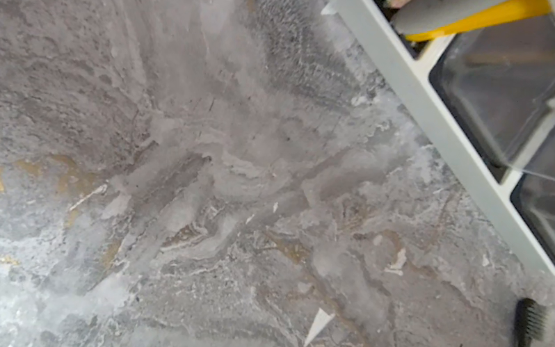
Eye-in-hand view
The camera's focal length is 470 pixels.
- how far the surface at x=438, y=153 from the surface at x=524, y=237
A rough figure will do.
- 6cm.
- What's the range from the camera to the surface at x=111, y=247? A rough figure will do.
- 16cm.
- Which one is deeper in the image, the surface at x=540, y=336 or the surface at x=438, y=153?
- The surface at x=540, y=336.
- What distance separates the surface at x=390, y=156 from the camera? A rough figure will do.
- 22cm.
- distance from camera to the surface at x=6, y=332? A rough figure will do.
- 15cm.
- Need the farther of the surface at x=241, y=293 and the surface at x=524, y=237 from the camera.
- The surface at x=524, y=237.
